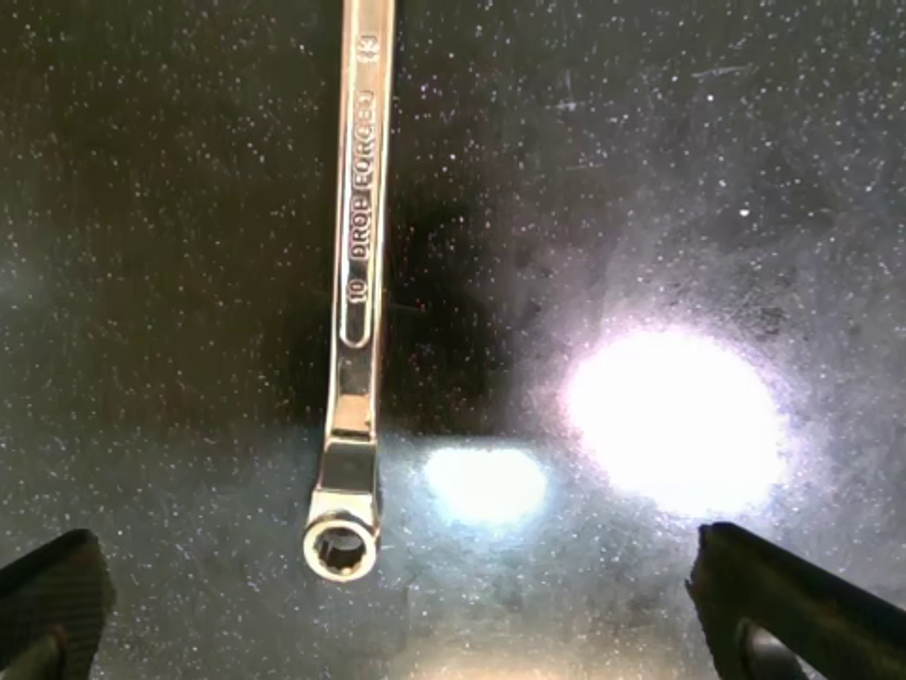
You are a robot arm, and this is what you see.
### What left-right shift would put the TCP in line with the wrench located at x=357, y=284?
1.1 cm left.

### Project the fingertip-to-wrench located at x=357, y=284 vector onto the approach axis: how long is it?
About 6.6 cm.

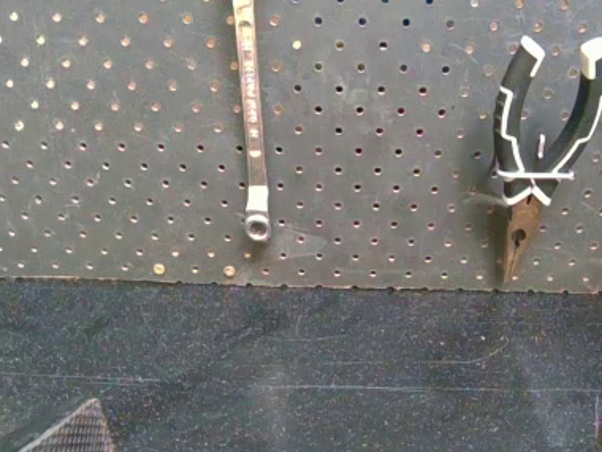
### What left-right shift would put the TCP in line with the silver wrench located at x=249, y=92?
7.1 cm left.

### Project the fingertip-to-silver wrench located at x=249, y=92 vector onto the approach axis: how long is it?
About 23.9 cm.

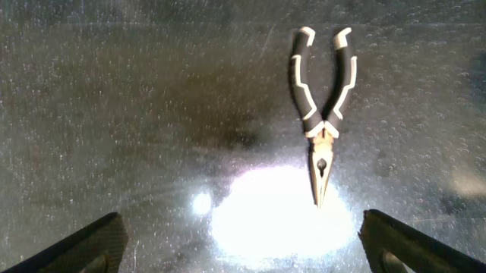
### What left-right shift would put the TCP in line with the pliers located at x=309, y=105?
5.7 cm right.

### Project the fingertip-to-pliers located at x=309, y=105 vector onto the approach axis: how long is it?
About 15.4 cm.

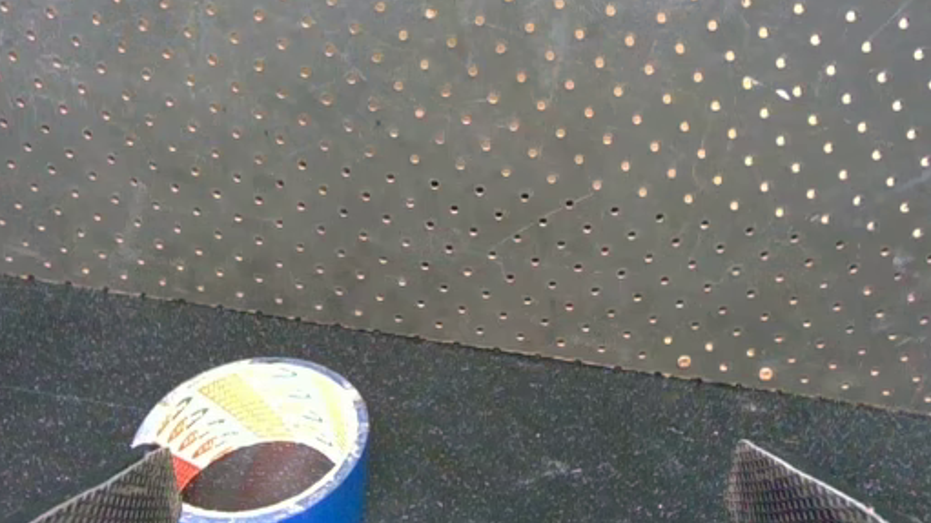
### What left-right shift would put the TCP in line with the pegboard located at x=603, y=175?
7.8 cm right.

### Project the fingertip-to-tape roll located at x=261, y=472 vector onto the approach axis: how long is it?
About 12.7 cm.

